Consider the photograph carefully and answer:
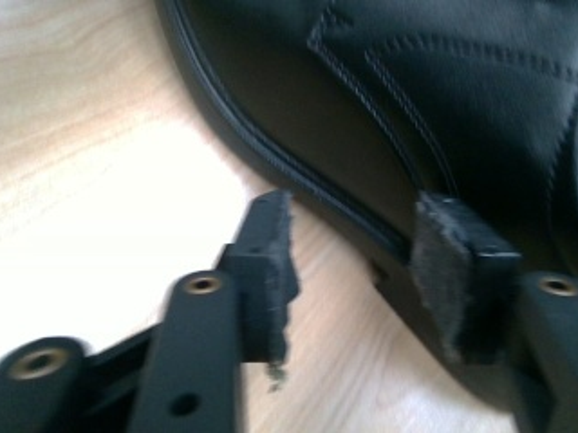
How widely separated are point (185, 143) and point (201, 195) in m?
0.023

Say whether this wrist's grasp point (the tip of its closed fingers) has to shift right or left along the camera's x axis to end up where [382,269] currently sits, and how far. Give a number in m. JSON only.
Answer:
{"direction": "right", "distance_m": 0.019}

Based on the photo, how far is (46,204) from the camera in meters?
0.134

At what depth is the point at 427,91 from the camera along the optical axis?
0.279 ft

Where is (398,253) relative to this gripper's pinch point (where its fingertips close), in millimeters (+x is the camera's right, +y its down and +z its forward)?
(16, 9, 8)

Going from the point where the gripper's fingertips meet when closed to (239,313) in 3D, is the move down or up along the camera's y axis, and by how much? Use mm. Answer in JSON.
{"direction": "down", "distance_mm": 17}

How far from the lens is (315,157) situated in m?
0.125

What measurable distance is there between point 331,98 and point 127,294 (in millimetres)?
90

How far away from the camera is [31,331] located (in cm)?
12.0

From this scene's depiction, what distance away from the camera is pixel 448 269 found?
80 mm

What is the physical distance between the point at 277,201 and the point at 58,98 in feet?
0.332

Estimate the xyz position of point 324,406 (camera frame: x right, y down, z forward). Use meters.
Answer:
(0.012, 0.066, 0.135)

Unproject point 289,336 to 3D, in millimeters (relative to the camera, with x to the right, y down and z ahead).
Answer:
(1, 43, 140)

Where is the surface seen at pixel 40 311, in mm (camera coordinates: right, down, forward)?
(-75, 29, 123)

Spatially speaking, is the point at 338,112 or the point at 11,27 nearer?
the point at 338,112

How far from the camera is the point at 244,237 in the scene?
0.276ft

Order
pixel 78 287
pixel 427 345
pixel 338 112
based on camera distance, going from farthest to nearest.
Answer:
pixel 427 345
pixel 78 287
pixel 338 112

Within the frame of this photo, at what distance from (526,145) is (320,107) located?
0.051 metres

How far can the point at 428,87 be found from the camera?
0.085 m

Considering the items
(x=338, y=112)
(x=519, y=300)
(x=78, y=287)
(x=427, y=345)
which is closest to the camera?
(x=519, y=300)

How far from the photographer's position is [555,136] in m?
0.074

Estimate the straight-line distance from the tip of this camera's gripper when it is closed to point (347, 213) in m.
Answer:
0.028

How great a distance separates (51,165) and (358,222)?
0.351ft

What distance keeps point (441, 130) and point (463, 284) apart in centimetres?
3.5

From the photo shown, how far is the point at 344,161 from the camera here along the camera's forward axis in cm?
11.3

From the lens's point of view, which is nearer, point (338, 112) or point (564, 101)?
point (564, 101)

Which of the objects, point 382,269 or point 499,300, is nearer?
point 499,300
